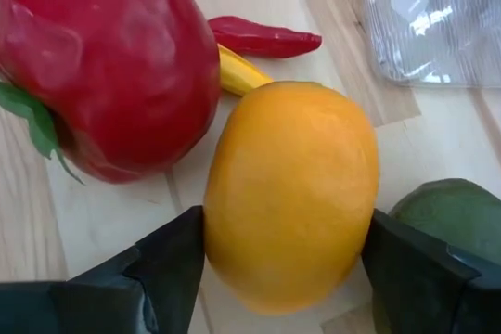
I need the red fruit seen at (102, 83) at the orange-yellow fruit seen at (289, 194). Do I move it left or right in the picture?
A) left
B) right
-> B
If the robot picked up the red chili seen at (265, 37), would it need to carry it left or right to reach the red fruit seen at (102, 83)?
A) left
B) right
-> A
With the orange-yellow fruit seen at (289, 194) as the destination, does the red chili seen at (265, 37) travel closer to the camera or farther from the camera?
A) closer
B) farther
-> A
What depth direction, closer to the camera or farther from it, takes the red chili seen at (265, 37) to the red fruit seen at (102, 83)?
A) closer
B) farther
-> A
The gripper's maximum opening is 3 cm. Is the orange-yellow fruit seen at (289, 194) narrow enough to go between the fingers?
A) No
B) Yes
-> A
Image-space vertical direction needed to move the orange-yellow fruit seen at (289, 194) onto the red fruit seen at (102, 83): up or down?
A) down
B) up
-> B
